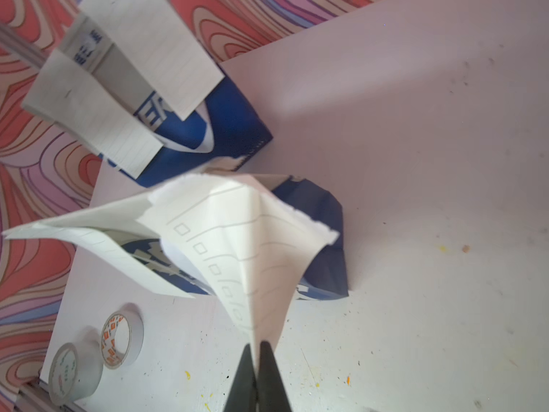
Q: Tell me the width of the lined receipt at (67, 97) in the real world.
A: 2.8 inches, roughly.
